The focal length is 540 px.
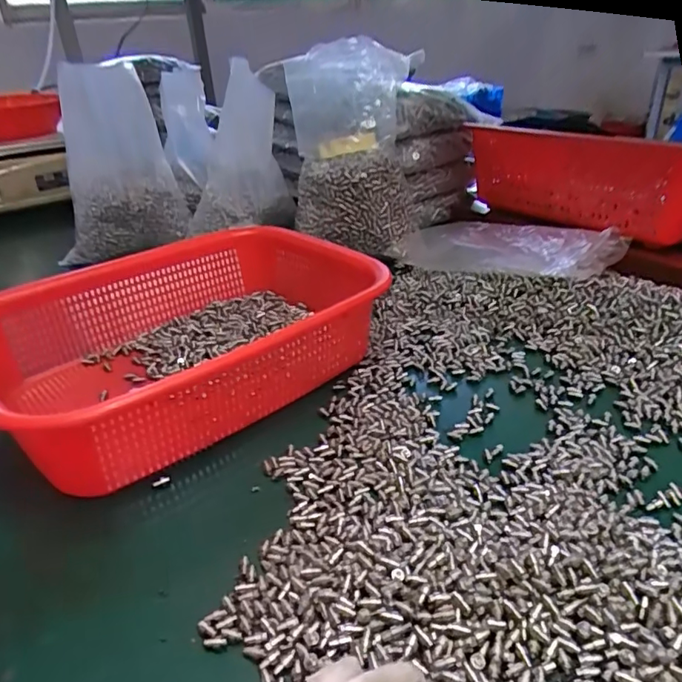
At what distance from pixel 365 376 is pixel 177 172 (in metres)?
0.53

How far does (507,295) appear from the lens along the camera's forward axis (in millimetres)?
497

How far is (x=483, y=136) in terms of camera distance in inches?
25.33

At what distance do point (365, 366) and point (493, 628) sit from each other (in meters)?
0.23

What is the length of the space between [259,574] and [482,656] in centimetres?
10.9

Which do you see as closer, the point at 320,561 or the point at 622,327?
the point at 320,561

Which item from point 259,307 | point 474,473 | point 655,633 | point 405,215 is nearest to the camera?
point 655,633

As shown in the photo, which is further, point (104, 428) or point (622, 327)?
point (622, 327)

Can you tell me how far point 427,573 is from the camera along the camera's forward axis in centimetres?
25.4

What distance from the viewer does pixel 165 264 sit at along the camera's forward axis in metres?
0.50

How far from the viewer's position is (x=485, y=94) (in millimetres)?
2609

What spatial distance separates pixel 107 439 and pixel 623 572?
0.27 metres

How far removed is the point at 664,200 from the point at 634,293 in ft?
0.41

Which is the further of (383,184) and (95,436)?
(383,184)

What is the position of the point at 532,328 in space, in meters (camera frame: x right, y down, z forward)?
(0.163, -0.010, 0.463)

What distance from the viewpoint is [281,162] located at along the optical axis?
855 millimetres

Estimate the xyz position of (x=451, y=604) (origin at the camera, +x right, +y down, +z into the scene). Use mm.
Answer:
(49, 116, 240)

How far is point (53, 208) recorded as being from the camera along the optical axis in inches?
36.18

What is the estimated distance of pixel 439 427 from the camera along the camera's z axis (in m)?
0.36

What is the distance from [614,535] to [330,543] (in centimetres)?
14.1

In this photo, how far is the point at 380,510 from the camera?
0.30 m

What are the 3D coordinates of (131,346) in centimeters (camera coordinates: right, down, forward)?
(-18.3, 0.5, 47.7)

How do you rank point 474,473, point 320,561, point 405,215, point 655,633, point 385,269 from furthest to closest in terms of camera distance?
point 405,215 → point 385,269 → point 474,473 → point 320,561 → point 655,633
